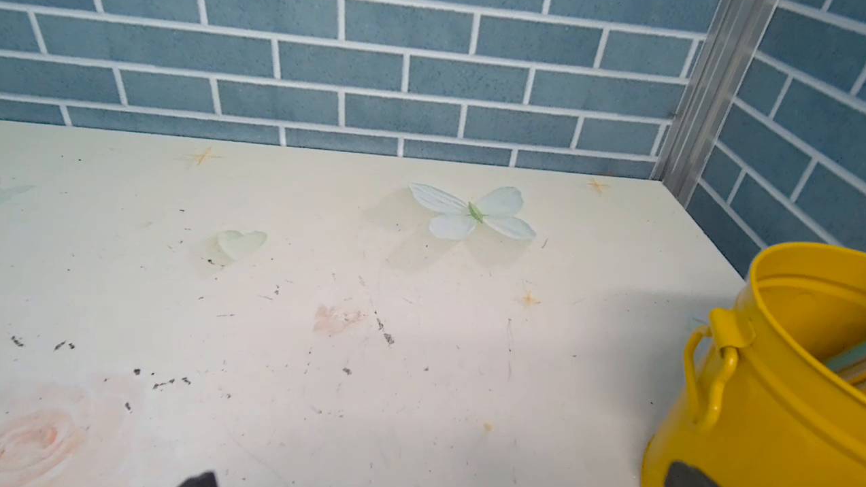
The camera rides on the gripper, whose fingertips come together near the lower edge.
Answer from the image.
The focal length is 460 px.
<question>is the yellow cup at (814, 441) on the gripper's right side
Answer in JSON.</question>
<answer>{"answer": true}</answer>
<question>How far should the end effector advance along its axis to be level with the yellow cup at (814, 441) in centimetres? Answer in JSON.</question>
<answer>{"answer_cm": 3.9}</answer>
